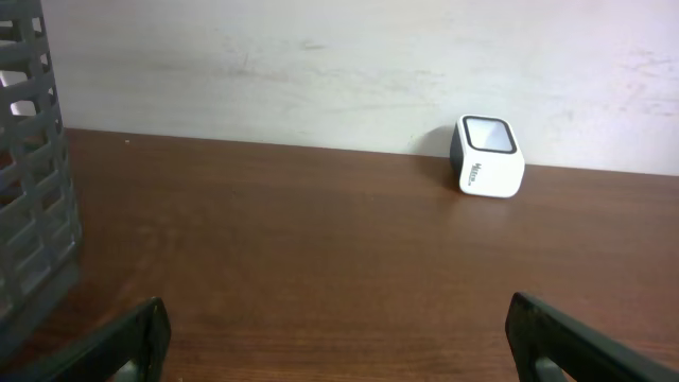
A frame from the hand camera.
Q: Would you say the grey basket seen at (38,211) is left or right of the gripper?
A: My answer: left.
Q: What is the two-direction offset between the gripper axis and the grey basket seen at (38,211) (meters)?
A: Go 0.217 meters to the left and 0.048 meters down.
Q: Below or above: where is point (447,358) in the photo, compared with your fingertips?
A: In the photo, point (447,358) is below the fingertips.
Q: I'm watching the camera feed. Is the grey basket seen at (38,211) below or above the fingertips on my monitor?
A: In the picture, the grey basket seen at (38,211) is above the fingertips.
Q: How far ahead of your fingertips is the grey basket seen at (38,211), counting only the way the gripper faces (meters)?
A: 0.143 meters.
